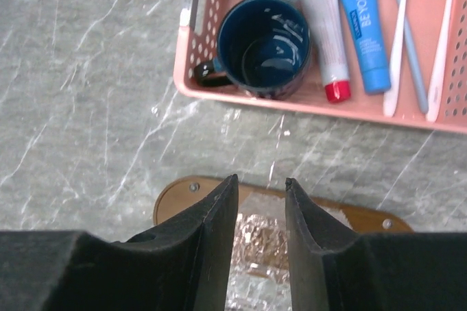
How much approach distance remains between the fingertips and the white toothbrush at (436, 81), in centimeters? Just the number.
18.9
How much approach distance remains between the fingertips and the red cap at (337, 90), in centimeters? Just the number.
17.3
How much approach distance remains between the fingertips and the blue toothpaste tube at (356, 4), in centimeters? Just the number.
24.9
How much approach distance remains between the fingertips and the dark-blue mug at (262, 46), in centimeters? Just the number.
22.7
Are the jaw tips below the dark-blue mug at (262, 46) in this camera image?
yes
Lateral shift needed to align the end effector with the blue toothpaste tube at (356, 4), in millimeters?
99 to the right
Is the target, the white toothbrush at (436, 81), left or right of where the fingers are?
right
